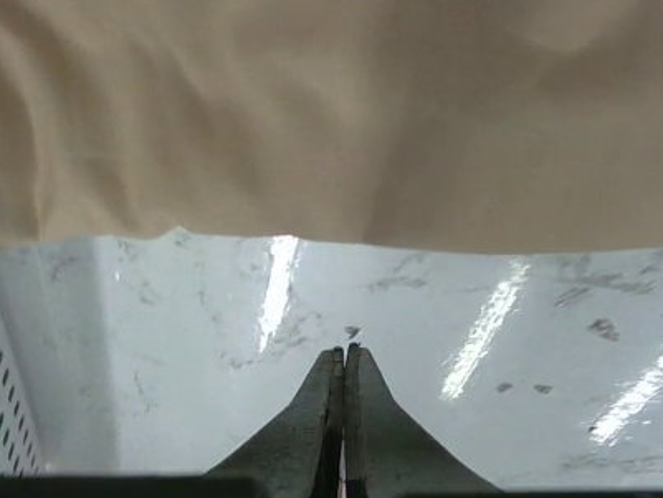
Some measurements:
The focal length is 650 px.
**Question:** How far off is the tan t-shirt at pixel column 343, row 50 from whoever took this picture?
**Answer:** It's 0.120 meters away.

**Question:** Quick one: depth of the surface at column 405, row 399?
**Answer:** It's 0.224 meters away.

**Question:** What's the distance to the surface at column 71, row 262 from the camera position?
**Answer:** About 0.209 meters.

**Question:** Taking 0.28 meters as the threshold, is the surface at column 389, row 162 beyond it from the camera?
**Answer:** Nope.

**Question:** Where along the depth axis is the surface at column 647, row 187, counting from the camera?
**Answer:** Roughly 0.127 meters.

